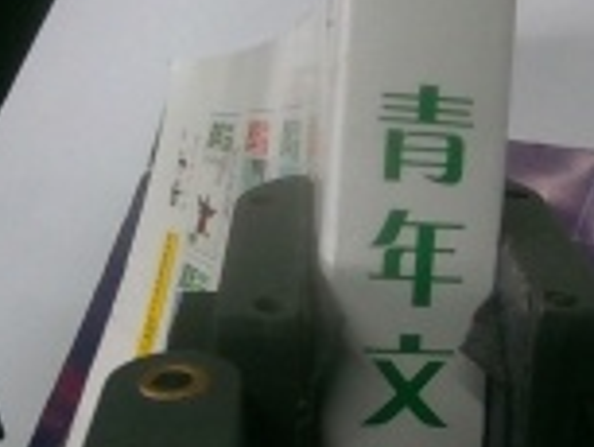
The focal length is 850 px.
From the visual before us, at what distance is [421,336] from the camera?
0.09 m

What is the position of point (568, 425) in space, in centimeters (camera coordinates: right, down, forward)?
(2.5, 1.8, 7.7)

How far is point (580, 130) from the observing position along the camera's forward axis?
23.0 centimetres

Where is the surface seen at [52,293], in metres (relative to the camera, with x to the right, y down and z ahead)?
(-0.109, 0.031, 0.378)

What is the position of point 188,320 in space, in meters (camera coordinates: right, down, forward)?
(-0.011, 0.010, 0.084)

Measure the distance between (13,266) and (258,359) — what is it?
0.36 metres

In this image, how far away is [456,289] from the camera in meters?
0.09

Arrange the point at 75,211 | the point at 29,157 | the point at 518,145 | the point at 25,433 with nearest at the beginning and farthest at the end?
the point at 518,145
the point at 25,433
the point at 75,211
the point at 29,157

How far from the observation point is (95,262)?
36.6 centimetres

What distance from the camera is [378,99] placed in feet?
0.29

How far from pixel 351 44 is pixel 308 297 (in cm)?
2.7

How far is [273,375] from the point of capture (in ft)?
0.25

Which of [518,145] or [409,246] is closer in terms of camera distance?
[409,246]

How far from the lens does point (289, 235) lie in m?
0.09

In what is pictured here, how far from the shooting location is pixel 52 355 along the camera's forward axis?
360mm

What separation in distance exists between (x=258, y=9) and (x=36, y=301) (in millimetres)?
164

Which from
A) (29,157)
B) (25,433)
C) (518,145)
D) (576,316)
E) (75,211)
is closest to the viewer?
(576,316)

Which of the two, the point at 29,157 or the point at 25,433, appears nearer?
the point at 25,433

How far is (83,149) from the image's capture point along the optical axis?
0.41 meters
